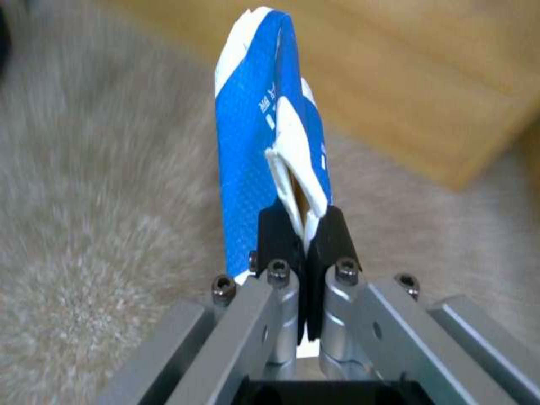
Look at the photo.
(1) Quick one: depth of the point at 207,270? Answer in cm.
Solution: The depth is 20.9 cm.
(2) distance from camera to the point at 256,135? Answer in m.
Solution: About 0.139 m.
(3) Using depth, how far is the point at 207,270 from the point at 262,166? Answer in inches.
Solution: About 3.9 in, straight-line.
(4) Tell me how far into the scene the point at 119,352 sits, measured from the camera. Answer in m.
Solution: Depth: 0.173 m.
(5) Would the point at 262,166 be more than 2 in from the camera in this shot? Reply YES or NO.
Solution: YES.
